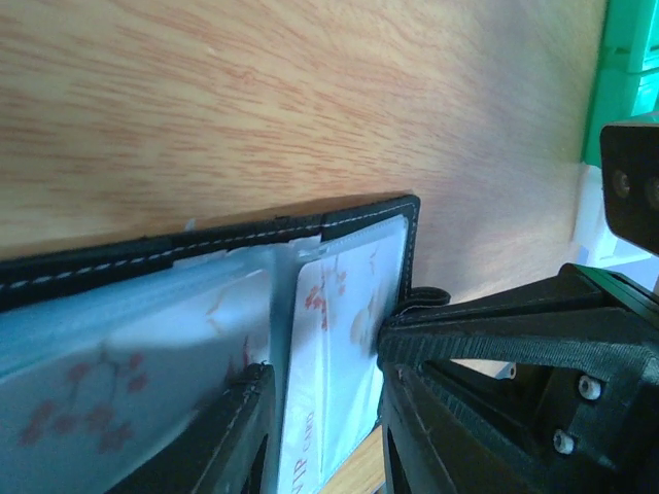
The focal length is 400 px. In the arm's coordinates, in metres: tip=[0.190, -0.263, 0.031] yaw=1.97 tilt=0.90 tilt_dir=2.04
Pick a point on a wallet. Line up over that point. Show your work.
Wallet: at (202, 360)
Spot straight below the gripper: (285, 361)
Offset right in the picture ≈ -0.022 m
Offset up in the picture ≈ 0.014 m
Picture right, in the arm's axes = (cos(yaw), sin(yaw)) = (cos(1.97), sin(1.97)) = (-0.389, 0.921)
Picture up, in the arm's axes = (-sin(yaw), cos(yaw)) = (-0.921, -0.389)
Move = offset right · picture right + offset up · picture up = -0.022 · (-0.389, 0.921) + 0.014 · (-0.921, -0.389) = (-0.004, -0.026) m
New position = tip + move = (0.190, -0.263) + (-0.004, -0.026) = (0.186, -0.289) m
Length of the move = √((-0.004)² + (-0.026)²) = 0.026 m
Lined up before the move (within 0.02 m)? 0.026 ≥ 0.02, so no
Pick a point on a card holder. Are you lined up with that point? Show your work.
Card holder: at (80, 309)
Spot straight below the gripper: (285, 361)
Offset right in the picture ≈ -0.040 m
Offset up in the picture ≈ 0.033 m
Picture right, in the arm's axes = (cos(yaw), sin(yaw)) = (cos(1.97), sin(1.97)) = (-0.389, 0.921)
Picture up, in the arm's axes = (-sin(yaw), cos(yaw)) = (-0.921, -0.389)
Move = offset right · picture right + offset up · picture up = -0.040 · (-0.389, 0.921) + 0.033 · (-0.921, -0.389) = (-0.015, -0.050) m
New position = tip + move = (0.190, -0.263) + (-0.015, -0.050) = (0.175, -0.313) m
Length of the move = √((-0.015)² + (-0.050)²) = 0.052 m
Lined up (within 0.02 m)? 0.052 ≥ 0.02, so no
